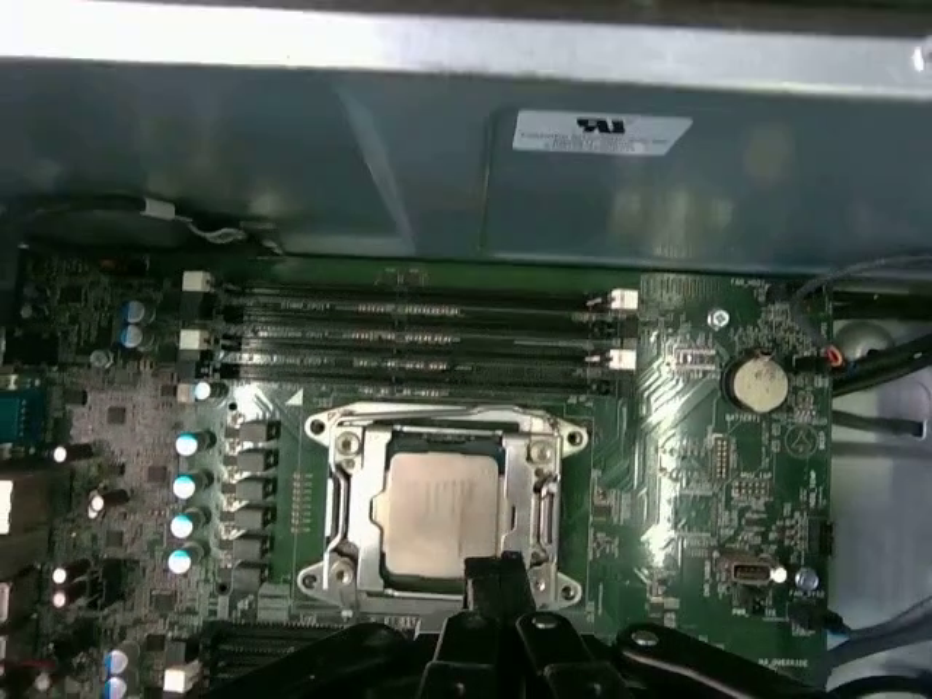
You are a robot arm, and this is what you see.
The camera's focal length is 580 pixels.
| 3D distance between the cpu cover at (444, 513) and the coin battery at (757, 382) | 12.2 cm |
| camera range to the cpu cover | 20.3 cm |
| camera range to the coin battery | 20.8 cm |
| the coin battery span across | 2.2 cm |
